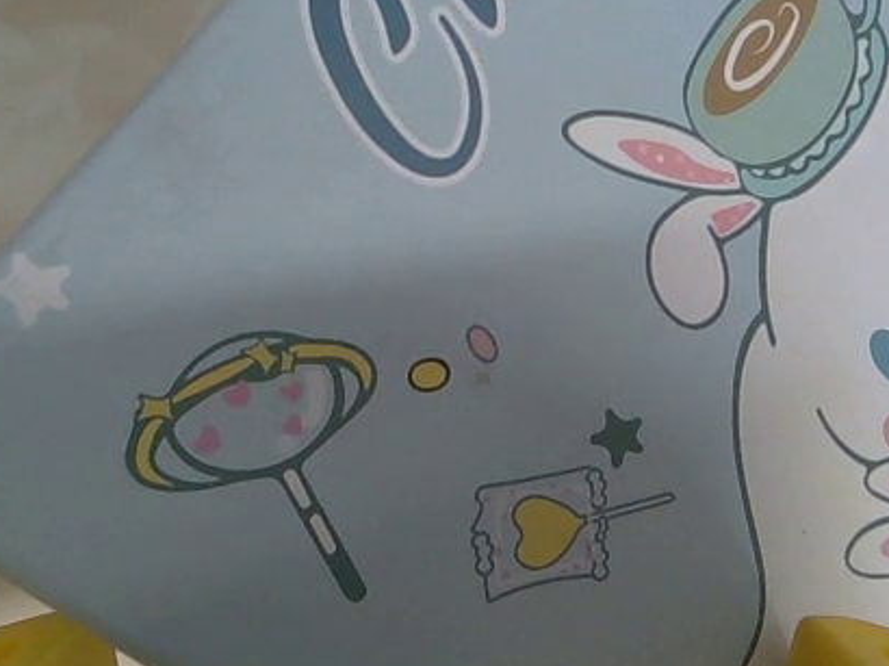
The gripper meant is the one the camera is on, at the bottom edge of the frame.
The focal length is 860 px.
The printed lid near (480, 254) has a depth from the camera of 3.2 inches.
Lining up the fingers on the printed lid near (480, 254) means moving them 0.1 inches right and 1.8 inches up.
